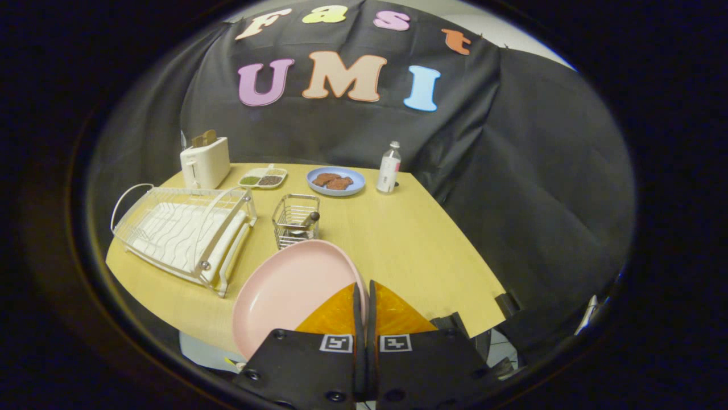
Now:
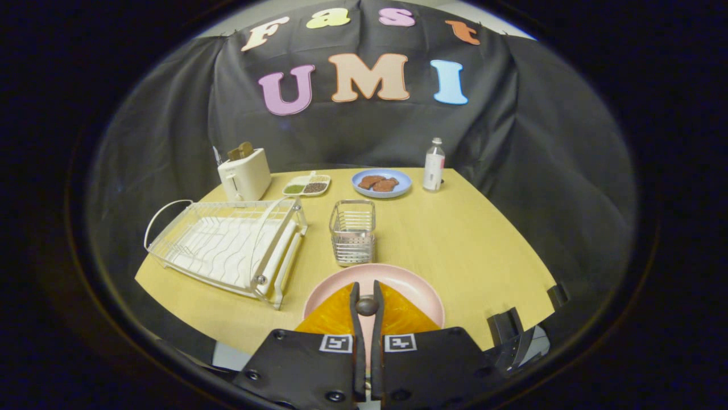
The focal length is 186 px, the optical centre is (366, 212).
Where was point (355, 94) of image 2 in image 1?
[325, 92]
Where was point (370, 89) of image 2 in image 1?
[342, 88]
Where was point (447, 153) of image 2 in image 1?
[405, 157]
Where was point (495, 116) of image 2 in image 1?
[463, 126]
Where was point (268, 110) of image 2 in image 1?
[239, 100]
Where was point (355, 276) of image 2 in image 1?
[294, 269]
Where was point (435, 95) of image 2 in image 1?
[405, 100]
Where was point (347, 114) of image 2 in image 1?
[315, 111]
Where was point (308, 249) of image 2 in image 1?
[254, 240]
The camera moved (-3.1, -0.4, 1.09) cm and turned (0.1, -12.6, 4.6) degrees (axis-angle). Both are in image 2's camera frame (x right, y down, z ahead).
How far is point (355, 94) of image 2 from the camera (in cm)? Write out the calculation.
Same point in image 1: (325, 92)
Lens distortion: too large to triangulate
Depth ~ 66.0 cm
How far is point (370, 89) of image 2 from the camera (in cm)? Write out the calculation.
Same point in image 1: (342, 88)
Lens distortion: too large to triangulate
Depth ~ 64.3 cm
